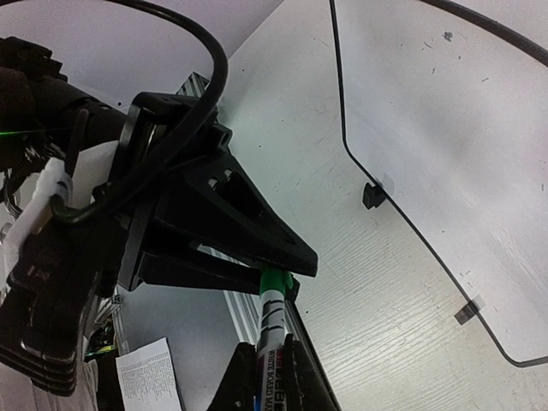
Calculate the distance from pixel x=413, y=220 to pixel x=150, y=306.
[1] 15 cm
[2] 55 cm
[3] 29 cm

2

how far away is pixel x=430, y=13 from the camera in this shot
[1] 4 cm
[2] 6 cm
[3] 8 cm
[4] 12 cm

4

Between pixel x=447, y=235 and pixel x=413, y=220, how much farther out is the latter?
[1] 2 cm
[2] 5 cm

2

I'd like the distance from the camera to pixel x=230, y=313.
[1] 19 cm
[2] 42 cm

2

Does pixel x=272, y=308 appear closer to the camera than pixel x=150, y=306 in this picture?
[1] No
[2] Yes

2

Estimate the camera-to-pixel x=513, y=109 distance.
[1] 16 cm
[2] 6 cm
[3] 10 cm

3

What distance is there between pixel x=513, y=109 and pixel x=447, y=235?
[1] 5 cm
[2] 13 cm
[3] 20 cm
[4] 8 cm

2

